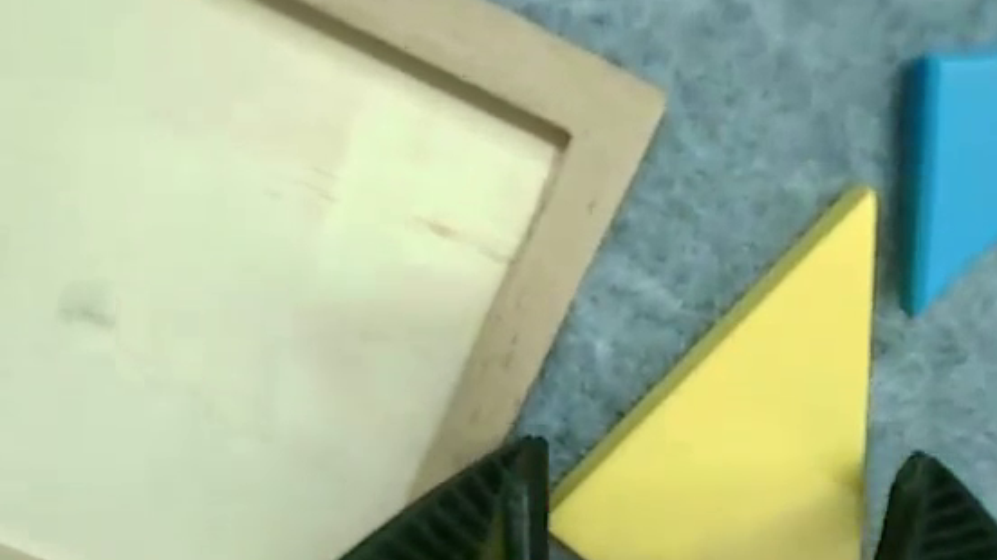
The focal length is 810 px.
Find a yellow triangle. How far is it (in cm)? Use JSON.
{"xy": [716, 506], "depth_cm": 12.1}
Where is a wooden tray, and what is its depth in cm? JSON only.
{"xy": [311, 186], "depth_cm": 11.2}
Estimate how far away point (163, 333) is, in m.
0.119
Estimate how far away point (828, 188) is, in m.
0.115
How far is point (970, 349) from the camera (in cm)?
12.2
